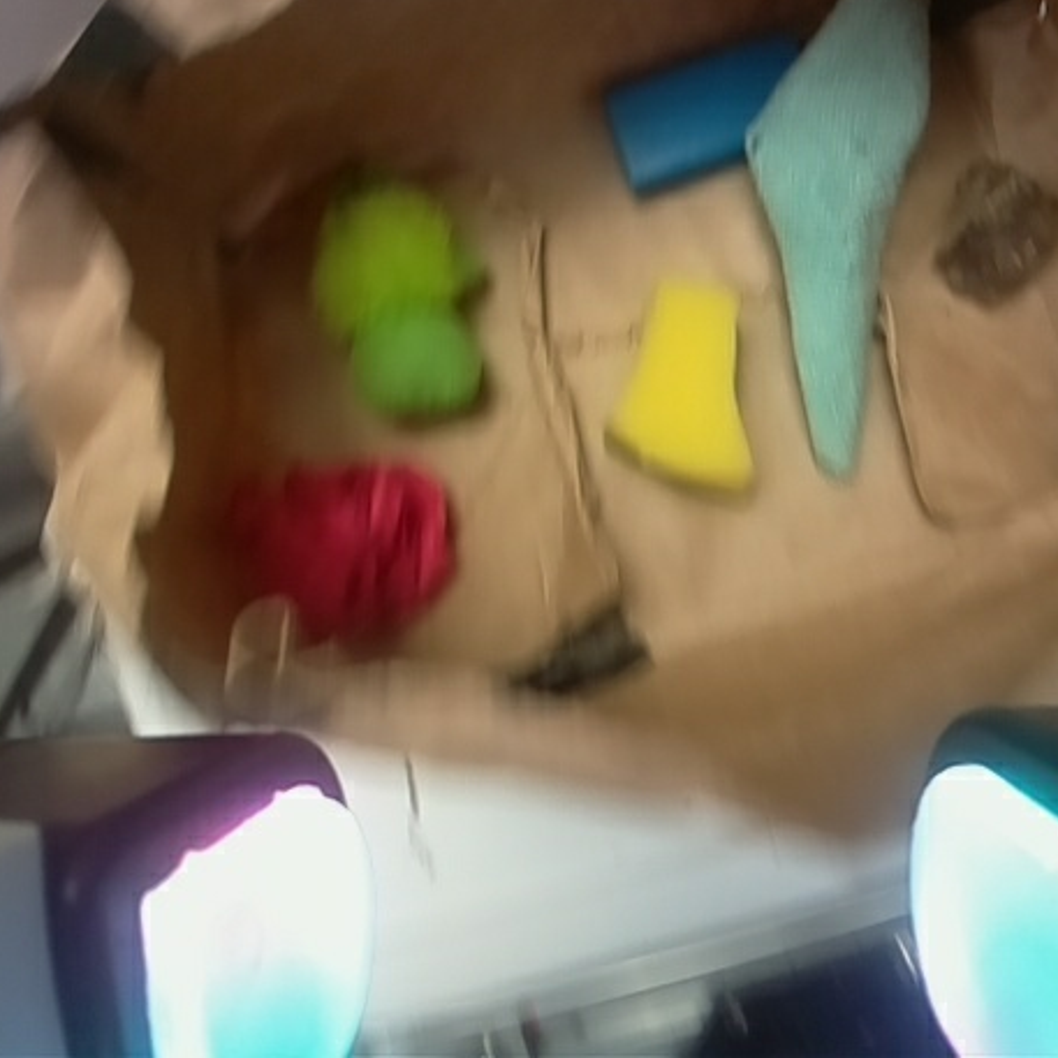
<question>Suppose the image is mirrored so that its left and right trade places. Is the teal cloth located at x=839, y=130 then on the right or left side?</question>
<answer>left</answer>
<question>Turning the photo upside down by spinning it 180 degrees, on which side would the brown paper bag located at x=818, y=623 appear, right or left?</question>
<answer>left</answer>
